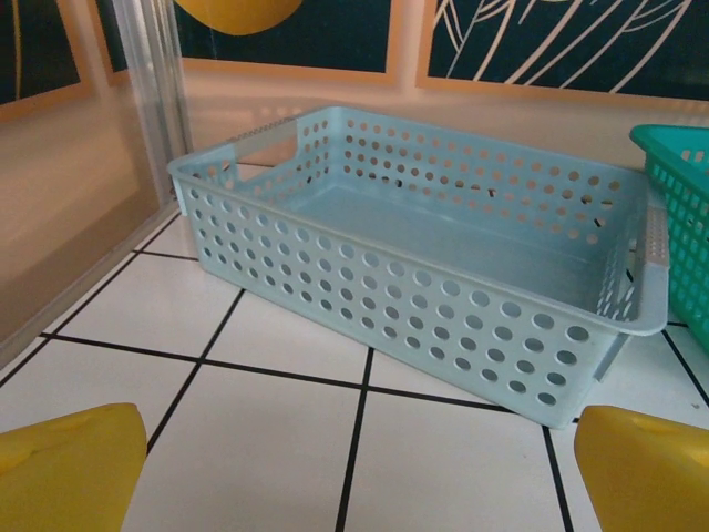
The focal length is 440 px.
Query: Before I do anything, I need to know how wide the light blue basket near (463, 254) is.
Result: I'd say 278 mm.
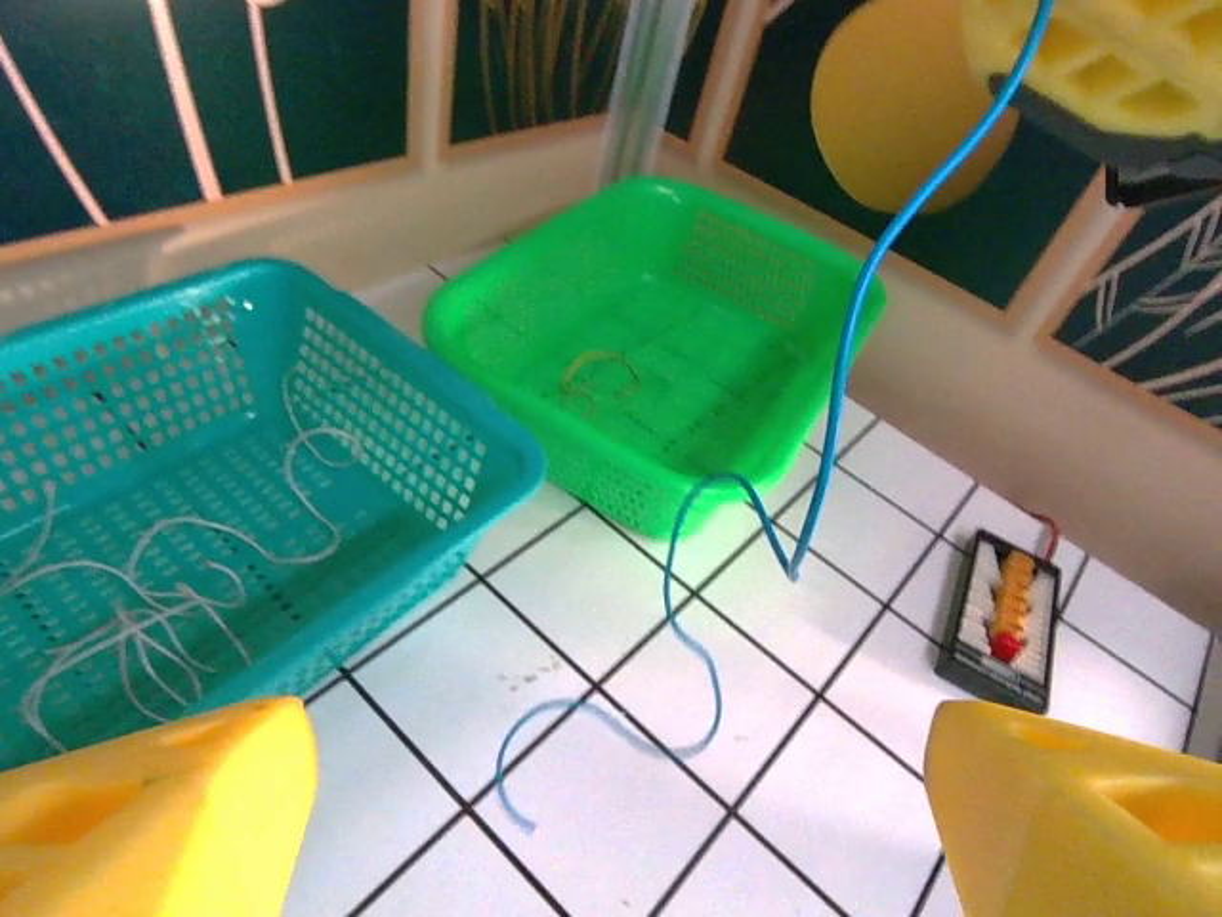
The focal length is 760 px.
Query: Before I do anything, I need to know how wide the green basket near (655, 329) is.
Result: I'd say 261 mm.
